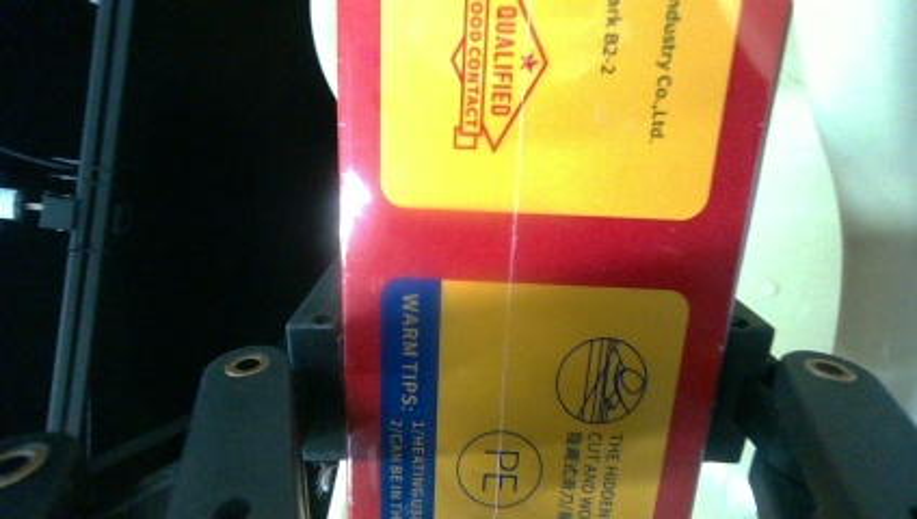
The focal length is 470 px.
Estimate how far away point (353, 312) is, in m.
0.066
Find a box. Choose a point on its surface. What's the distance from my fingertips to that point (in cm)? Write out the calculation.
Where the fingertips would meet: pixel (494, 286), depth: about 11.2 cm
Box: pixel (552, 260), depth: about 6.3 cm
Forward = object depth - fingertip depth = 6.3 - 11.2 = -4.9 cm
Right of the fingertips: about 0.4 cm
Down from the fingertips: about -0.6 cm
Distance = sqrt(forward^2 + right^2 + down^2) = sqrt((-4.9)^2 + 0.4^2 + (-0.6)^2) = 5.0 cm
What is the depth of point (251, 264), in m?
0.835
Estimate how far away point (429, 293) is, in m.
0.065
